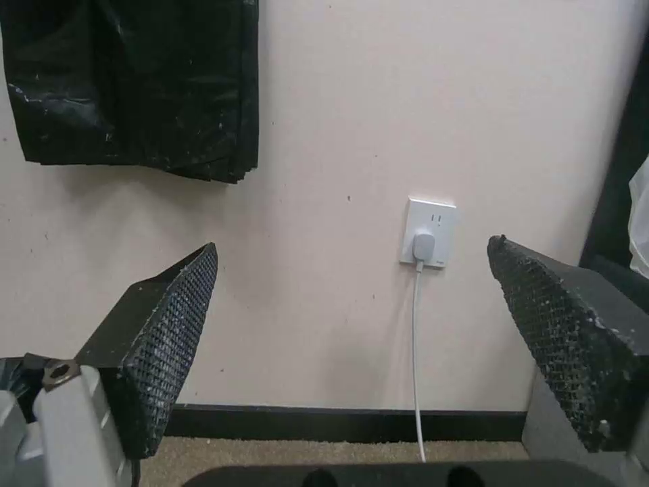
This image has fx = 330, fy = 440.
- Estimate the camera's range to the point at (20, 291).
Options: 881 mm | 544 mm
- 544 mm
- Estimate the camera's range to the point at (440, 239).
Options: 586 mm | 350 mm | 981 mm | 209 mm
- 586 mm
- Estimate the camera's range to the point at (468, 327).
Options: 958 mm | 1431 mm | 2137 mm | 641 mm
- 641 mm
